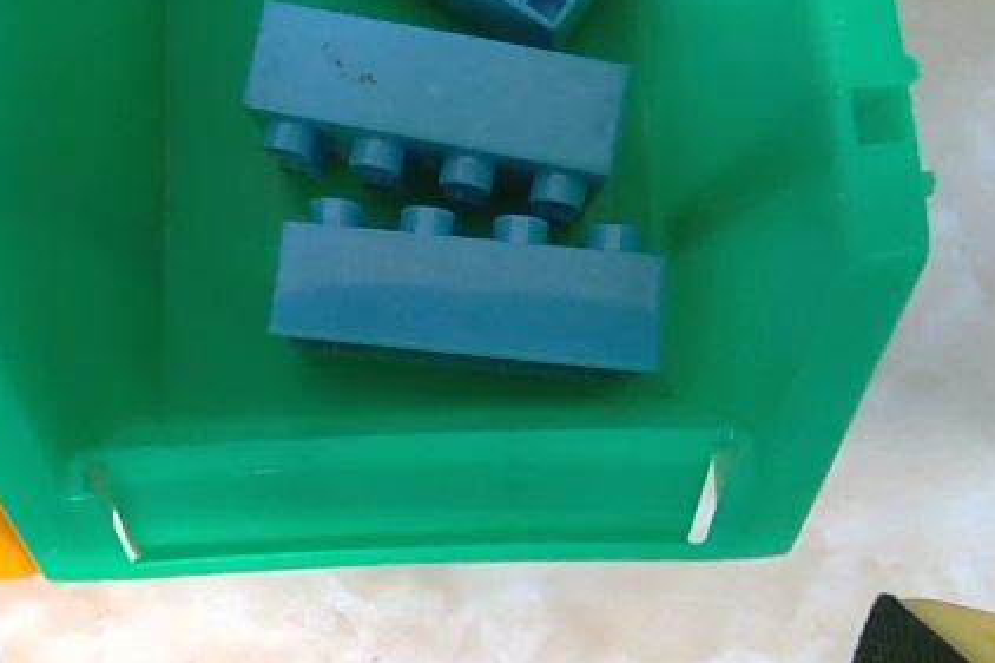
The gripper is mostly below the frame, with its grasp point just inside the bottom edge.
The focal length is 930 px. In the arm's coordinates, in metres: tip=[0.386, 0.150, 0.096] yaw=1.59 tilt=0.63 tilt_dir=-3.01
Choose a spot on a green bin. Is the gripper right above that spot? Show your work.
Green bin: pixel (15, 194)
Going straight down, the gripper lands at: (446, 581)
Gap right in the picture ~ -0.056 m
Gap up in the picture ~ 0.055 m
Picture right, in the arm's axes = (cos(yaw), sin(yaw)) = (cos(1.59), sin(1.59)) = (-0.019, 1.000)
Picture up, in the arm's axes = (-sin(yaw), cos(yaw)) = (-1.000, -0.019)
Move = gap right * picture right + gap up * picture up = -0.056 * (-0.019, 1.000) + 0.055 * (-1.000, -0.019) = (-0.054, -0.057) m
New position = tip + move = (0.386, 0.150) + (-0.054, -0.057) = (0.332, 0.093) m
Length of the move = sqrt((-0.054)**2 + (-0.057)**2) = 0.079 m
Lined up (within 0.02 m)? 0.079 >= 0.02, so no
